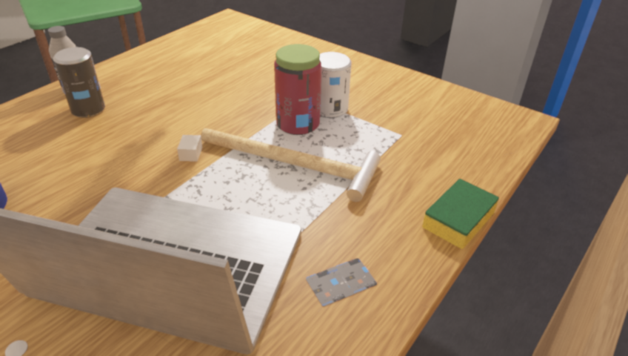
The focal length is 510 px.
| depth of the can at pixel (79, 81) | 956 millimetres. |
| closer to camera (the spot at (217, 259) vs the coin at pixel (16, 348)) | The spot at (217, 259). |
| distance camera to the spot at (196, 246) | 733 millimetres. |
| the jar at pixel (298, 88) camera distance | 903 millimetres. |
